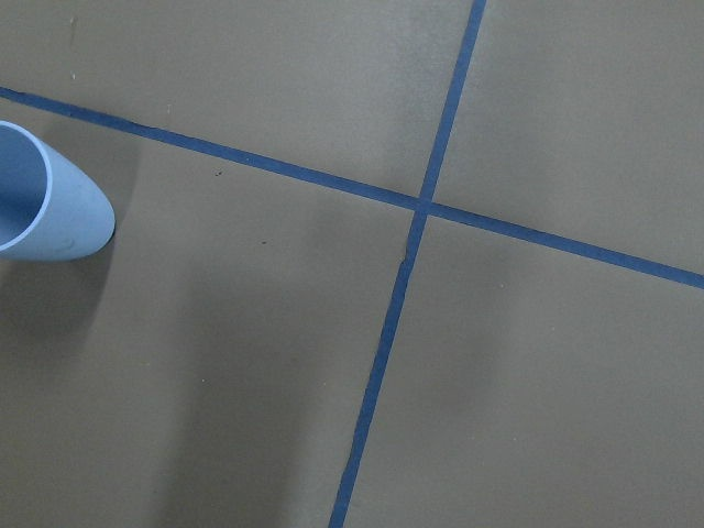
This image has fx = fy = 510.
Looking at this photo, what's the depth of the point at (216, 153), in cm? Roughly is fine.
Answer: The camera is 40 cm from the point at (216, 153).
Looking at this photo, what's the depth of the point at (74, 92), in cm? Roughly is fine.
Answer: The camera is 40 cm from the point at (74, 92).
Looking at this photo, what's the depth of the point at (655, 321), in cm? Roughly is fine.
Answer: The camera is 38 cm from the point at (655, 321).
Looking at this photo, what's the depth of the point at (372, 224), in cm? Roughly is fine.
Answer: The camera is 39 cm from the point at (372, 224).
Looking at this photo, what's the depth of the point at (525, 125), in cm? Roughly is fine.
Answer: The camera is 40 cm from the point at (525, 125).
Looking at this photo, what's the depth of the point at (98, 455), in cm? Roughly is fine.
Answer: The camera is 37 cm from the point at (98, 455).
